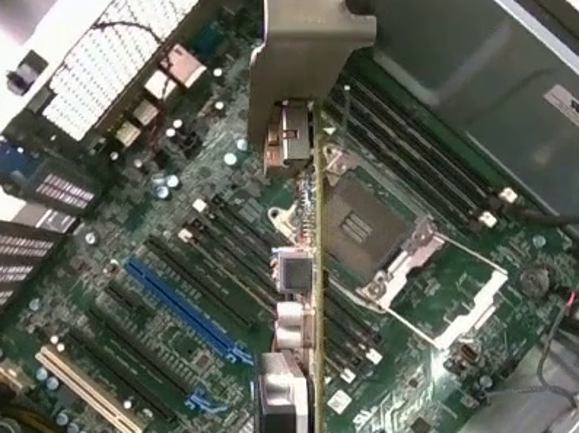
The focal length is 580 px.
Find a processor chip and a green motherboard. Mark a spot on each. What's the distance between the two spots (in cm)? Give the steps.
Processor chip: pixel (365, 232), depth ~ 38.4 cm
Green motherboard: pixel (155, 301), depth ~ 38.6 cm
Difference in the image plane ~ 14.8 cm
Depth difference = 38.6 - 38.4 = 0.2 cm
Straight-line distance = sqrt(difference in the image plane**2 + depth difference**2) = sqrt(14.8**2 + 0.2**2) = 14.8 cm
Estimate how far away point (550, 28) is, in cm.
23.3
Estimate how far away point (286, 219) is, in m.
0.381
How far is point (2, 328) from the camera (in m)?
0.387
